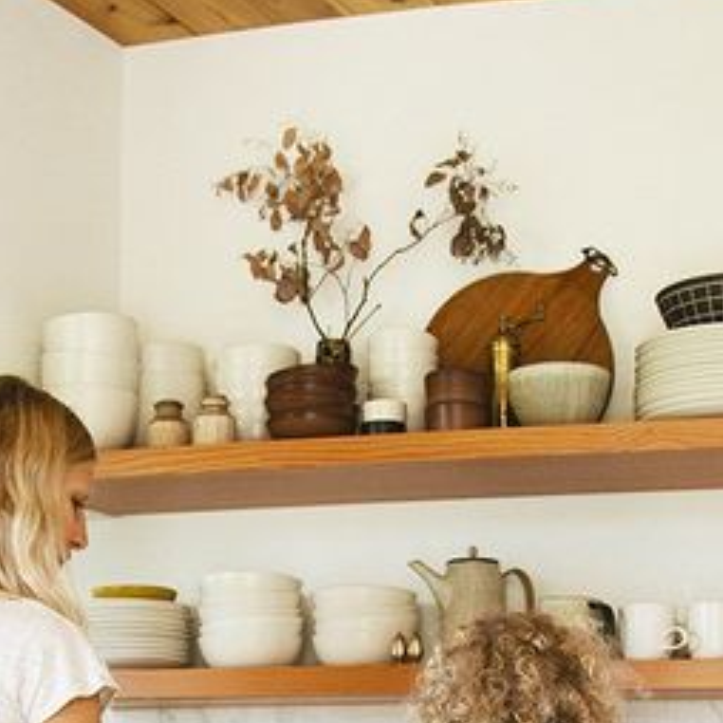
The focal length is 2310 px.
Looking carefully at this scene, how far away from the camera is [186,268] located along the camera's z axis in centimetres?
408

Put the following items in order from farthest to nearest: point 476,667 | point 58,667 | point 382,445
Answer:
point 382,445 > point 476,667 > point 58,667

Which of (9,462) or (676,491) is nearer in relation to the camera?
(9,462)

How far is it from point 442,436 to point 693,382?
38cm

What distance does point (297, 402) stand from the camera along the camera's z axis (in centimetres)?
366

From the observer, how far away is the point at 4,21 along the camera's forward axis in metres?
3.80

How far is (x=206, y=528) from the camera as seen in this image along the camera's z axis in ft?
12.9

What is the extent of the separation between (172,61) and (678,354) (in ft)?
4.00

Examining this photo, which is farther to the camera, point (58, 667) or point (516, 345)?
point (516, 345)

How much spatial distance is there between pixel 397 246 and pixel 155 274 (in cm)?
45

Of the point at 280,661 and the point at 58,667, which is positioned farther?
the point at 280,661

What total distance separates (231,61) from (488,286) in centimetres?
66

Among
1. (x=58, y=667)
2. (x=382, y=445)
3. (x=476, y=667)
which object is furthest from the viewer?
(x=382, y=445)

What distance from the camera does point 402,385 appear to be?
3735 millimetres

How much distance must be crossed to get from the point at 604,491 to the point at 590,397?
0.20 m

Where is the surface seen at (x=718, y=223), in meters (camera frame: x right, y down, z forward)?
(0.58, -0.23, 3.80)

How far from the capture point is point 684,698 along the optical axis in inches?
141

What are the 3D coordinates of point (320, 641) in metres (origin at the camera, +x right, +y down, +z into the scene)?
(-0.06, 0.44, 3.62)

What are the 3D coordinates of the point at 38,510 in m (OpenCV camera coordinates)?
(-0.36, 0.17, 2.58)

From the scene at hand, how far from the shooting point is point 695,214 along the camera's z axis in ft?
12.5

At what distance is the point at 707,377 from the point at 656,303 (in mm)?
321

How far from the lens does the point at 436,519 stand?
380 cm

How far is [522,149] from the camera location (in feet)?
12.9
